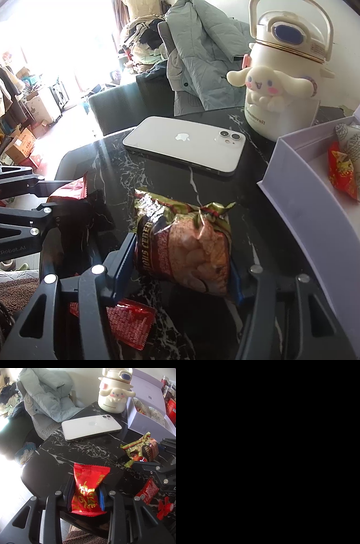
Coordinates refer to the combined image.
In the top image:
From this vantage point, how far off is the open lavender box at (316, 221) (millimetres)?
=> About 90 mm
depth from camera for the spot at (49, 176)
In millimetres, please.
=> About 1382 mm
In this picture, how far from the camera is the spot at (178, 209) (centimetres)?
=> About 9.9 cm
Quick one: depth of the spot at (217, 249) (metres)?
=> About 0.080 m
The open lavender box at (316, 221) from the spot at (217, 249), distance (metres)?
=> About 0.080 m
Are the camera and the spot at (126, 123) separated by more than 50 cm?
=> Yes
